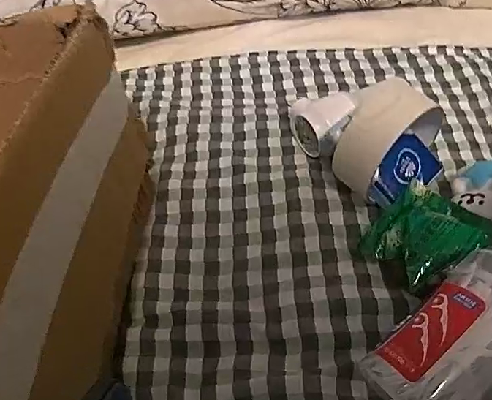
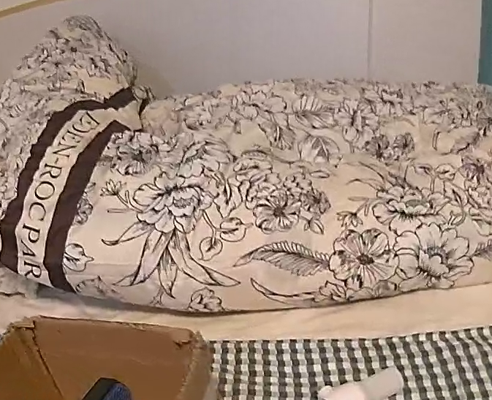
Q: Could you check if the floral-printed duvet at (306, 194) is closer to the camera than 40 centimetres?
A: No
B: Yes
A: A: No
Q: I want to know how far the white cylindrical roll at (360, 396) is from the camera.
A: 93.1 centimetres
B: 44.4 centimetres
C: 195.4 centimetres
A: B: 44.4 centimetres
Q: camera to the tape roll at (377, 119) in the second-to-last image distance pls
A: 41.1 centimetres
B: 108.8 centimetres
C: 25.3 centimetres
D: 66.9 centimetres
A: C: 25.3 centimetres
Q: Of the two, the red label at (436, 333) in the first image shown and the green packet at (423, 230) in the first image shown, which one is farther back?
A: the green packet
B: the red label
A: A: the green packet
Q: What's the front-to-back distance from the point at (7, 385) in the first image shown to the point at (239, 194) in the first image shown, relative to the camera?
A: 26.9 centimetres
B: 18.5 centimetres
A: B: 18.5 centimetres
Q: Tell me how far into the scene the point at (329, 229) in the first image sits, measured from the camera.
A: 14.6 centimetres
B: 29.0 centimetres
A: B: 29.0 centimetres
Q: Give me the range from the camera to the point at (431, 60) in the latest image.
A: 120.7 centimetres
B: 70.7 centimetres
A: A: 120.7 centimetres
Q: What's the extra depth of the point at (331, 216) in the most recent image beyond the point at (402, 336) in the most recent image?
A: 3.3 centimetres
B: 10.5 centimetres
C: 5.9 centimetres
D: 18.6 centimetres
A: B: 10.5 centimetres
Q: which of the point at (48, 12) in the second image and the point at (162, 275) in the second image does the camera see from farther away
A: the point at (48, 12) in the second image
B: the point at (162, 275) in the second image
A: A: the point at (48, 12) in the second image
